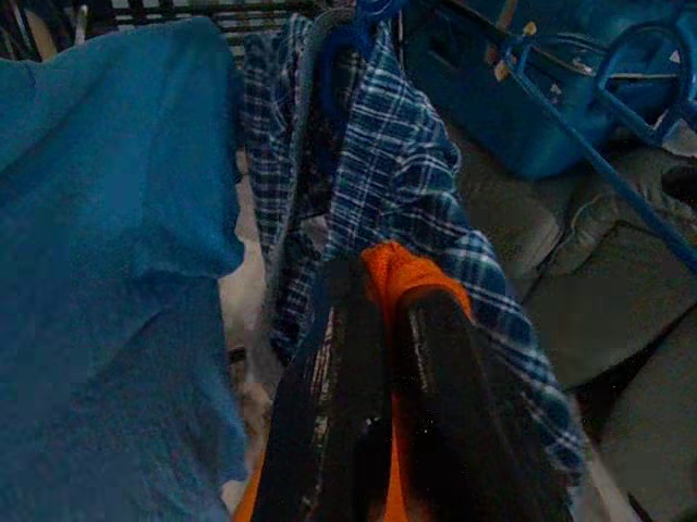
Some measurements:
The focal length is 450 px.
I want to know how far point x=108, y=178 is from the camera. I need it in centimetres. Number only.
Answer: 23.1
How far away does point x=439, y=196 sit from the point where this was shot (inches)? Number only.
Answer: 8.0
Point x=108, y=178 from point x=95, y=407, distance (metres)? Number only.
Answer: 0.130
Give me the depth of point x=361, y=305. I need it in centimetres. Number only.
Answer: 7.5
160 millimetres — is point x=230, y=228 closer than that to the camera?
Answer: No.
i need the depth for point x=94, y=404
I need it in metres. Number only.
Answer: 0.252
